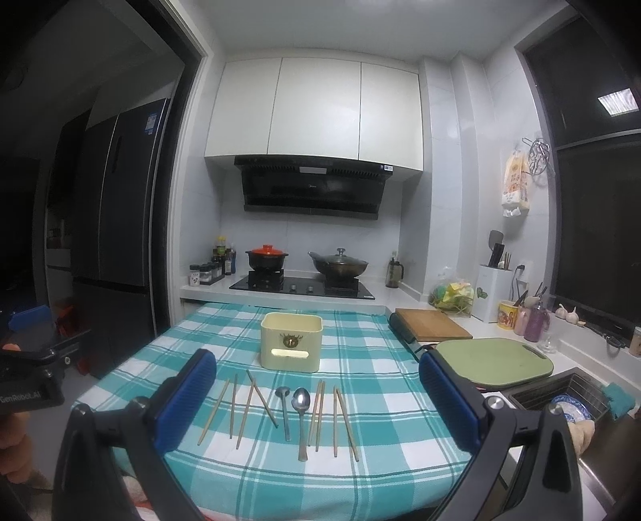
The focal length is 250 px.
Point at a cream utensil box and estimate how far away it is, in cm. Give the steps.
Location: (290, 337)
Edge pixels: (260, 339), (321, 344)
Size in pixels = √((321 − 260)² + (344 − 339)²) = 61 px
Actual size ≈ 15.5 cm
Distance from the camera = focal length × actual size / size in pixels = 250 × 15.5 / 61 = 63.5 cm
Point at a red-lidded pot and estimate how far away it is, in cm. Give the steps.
Location: (263, 259)
Edge pixels: (248, 256), (284, 258)
Size in pixels = √((284 − 248)² + (258 − 256)²) = 36 px
Actual size ≈ 20.4 cm
Distance from the camera = focal length × actual size / size in pixels = 250 × 20.4 / 36 = 141.7 cm
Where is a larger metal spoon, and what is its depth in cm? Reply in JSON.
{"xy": [301, 398], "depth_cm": 48.5}
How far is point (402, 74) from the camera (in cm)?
108.9
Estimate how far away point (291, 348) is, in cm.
60.8
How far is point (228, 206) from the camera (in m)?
1.600
